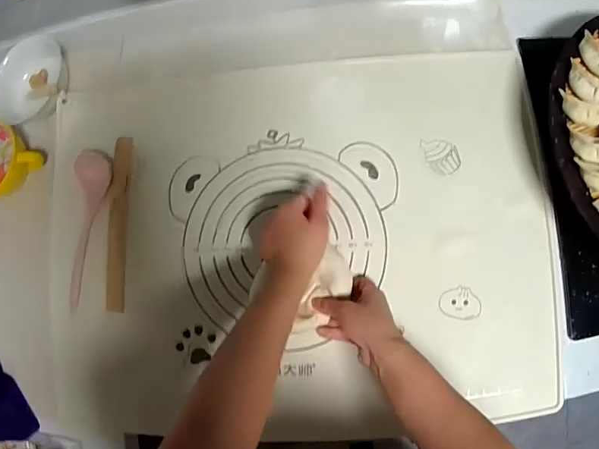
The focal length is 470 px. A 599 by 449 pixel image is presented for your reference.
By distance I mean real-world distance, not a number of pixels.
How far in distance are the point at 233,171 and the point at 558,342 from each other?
493 millimetres

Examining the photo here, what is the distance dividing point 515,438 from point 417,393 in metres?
1.206

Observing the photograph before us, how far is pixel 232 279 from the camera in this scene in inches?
23.81

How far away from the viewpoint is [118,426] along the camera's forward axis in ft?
1.929

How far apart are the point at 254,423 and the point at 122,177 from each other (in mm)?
400

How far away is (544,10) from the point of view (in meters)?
0.580

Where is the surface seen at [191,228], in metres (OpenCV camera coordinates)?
(-0.145, 0.006, 0.622)

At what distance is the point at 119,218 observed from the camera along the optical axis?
614mm

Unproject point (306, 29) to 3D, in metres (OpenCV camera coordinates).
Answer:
(0.010, -0.286, 0.645)

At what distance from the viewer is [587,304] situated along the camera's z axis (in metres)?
0.530

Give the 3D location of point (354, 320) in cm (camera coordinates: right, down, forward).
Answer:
(5.8, 10.3, 48.8)

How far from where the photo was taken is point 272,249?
516 millimetres

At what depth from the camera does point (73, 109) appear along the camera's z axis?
66.9cm

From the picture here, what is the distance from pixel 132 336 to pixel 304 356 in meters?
0.239

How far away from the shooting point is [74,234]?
63.2 centimetres

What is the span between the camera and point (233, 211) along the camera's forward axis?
617 millimetres
